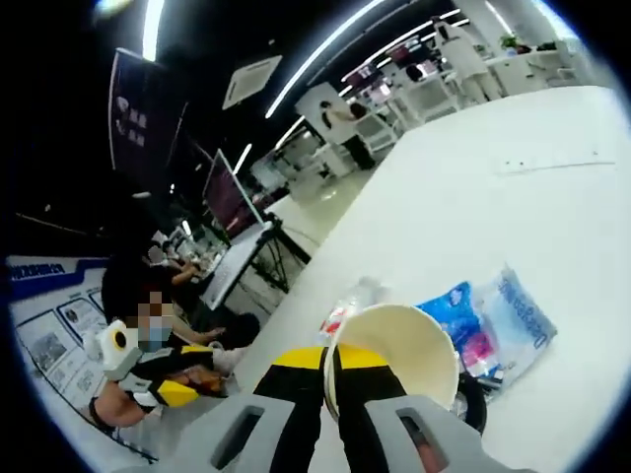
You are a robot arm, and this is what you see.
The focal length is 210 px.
* **lens-to-point at (241, 207) distance (cm):** 52
* **range to the point at (310, 194) (cm):** 469
* **true distance the point at (241, 207) to the point at (310, 194) (cm):** 431
* **the point at (291, 123) rearward offset from the point at (331, 68) (cm):** 110
